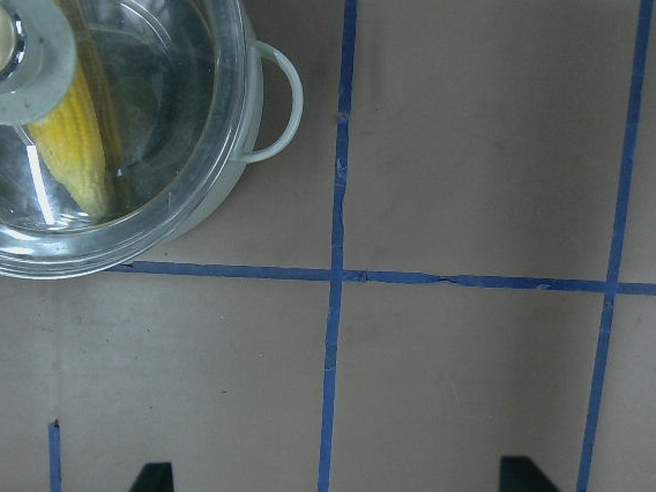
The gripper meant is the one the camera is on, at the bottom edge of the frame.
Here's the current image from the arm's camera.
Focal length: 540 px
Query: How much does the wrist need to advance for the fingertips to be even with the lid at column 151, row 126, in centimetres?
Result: 26.2 cm
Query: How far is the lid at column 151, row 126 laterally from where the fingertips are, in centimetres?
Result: 12.0 cm to the left
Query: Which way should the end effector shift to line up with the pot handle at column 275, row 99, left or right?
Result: Left
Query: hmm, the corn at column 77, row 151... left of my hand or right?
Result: Left
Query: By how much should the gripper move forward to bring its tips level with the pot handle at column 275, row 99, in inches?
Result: 11.6 in
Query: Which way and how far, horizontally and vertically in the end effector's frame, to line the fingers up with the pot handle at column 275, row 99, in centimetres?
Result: 2.7 cm to the left, then 17.0 cm up
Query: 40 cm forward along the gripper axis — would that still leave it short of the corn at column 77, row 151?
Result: No
